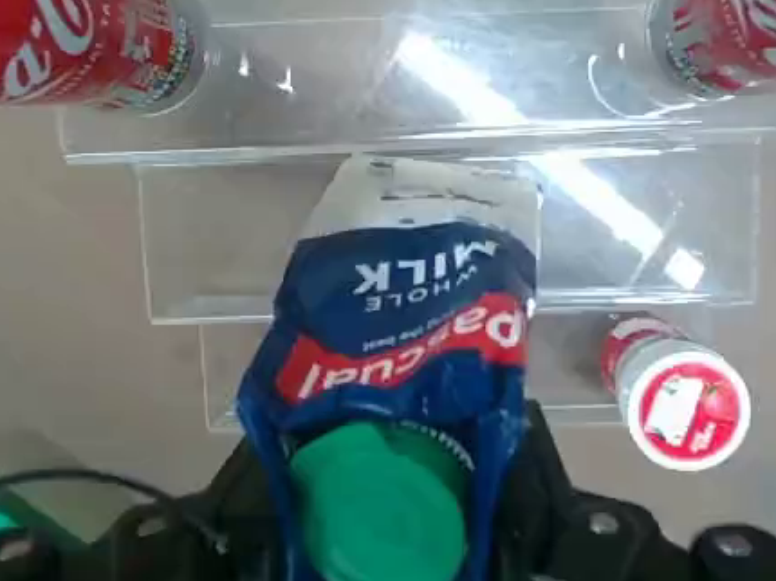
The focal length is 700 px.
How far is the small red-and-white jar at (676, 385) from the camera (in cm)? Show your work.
True size ≈ 5.4 cm
Endpoints: (639, 449), (700, 345)
Size in pixels = √((700 − 639)² + (449 − 345)²) = 121 px
Depth = focal length × true size ÷ size in pixels = 700 × 5.4 ÷ 121 = 31.2 cm
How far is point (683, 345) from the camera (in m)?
0.318
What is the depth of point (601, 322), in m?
0.418
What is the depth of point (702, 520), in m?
0.433
